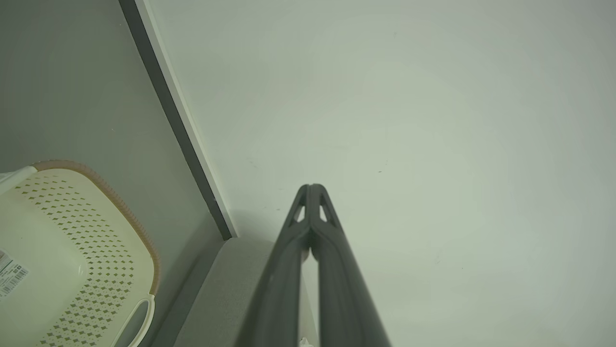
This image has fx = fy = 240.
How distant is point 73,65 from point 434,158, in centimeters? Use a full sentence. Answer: Point 434,158 and point 73,65 are 84.7 centimeters apart.
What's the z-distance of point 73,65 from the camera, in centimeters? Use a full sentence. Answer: The camera is separated from point 73,65 by 40.6 centimeters.
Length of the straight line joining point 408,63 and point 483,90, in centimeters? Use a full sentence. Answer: distance from point 408,63 to point 483,90 is roughly 19.7 centimeters
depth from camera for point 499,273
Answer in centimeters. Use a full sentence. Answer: Seen from the camera, point 499,273 lies at a depth of 83.5 centimeters.
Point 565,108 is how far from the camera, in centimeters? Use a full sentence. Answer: Point 565,108 lies at roughly 53.2 centimeters from the camera.
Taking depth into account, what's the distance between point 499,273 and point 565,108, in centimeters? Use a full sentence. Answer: From point 499,273 to point 565,108 it is 60.7 centimeters.
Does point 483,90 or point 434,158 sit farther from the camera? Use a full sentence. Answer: Of point 483,90 and point 434,158, the one with the larger depth is point 434,158.
